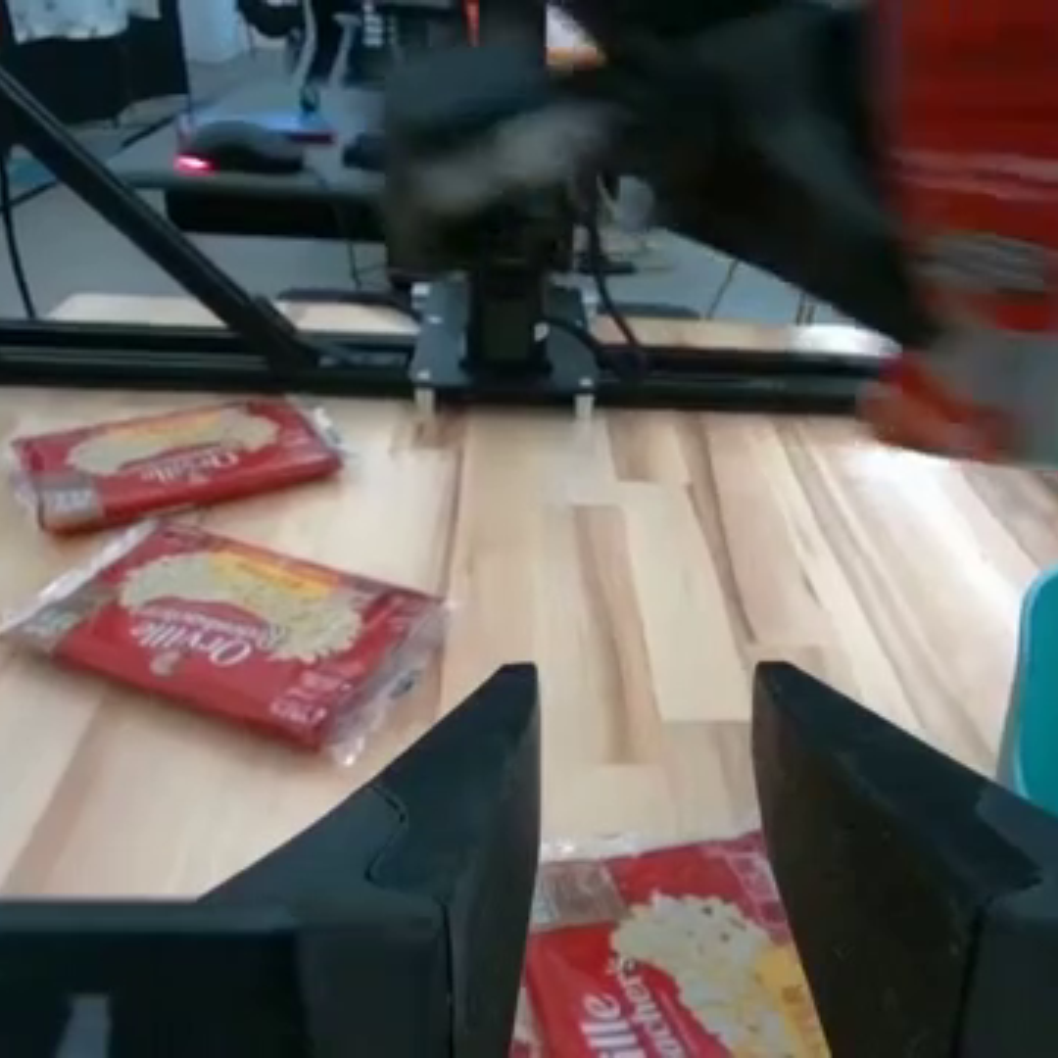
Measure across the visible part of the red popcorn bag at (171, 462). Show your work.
Actual span ≈ 16.8 cm
Edge pixels: (26, 489), (329, 434)
Span in the image = √((329 - 26)² + (489 - 434)²) = 308 px
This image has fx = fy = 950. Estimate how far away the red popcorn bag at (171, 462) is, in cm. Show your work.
Depth = focal length × actual span / span in the image = 950 × 16.8 / 308 = 51.8 cm
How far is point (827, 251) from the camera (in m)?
0.208
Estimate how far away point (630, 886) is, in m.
0.316
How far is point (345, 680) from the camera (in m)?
0.387
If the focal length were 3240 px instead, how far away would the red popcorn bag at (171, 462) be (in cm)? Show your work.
Depth = focal length × actual span / span in the image = 3240 × 16.8 / 308 = 176.7 cm
